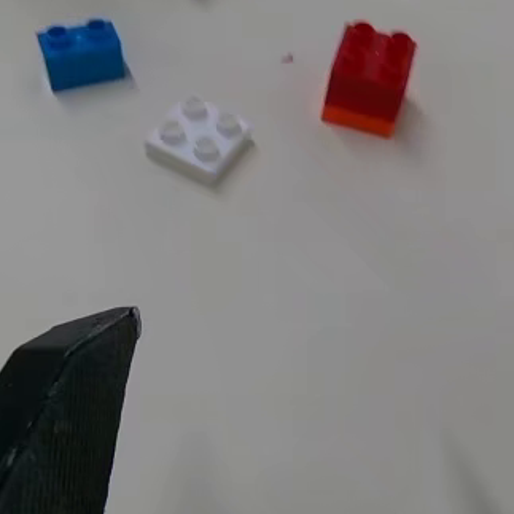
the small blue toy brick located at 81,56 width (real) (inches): 1.2
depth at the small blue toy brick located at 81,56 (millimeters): 258
